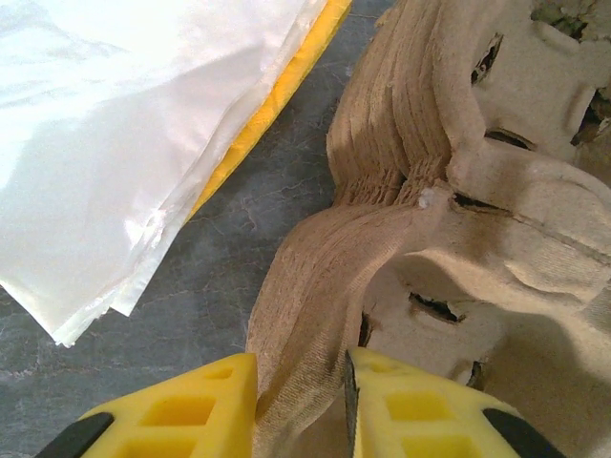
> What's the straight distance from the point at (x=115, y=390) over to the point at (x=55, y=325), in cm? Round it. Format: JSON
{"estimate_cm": 9}
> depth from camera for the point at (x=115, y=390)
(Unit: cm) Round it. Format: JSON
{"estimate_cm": 22}
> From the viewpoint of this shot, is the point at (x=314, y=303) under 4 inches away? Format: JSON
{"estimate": true}
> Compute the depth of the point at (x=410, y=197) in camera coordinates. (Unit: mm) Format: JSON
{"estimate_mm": 98}
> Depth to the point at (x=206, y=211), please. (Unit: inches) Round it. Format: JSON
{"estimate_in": 9}
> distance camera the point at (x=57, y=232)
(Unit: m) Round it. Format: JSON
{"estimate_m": 0.17}
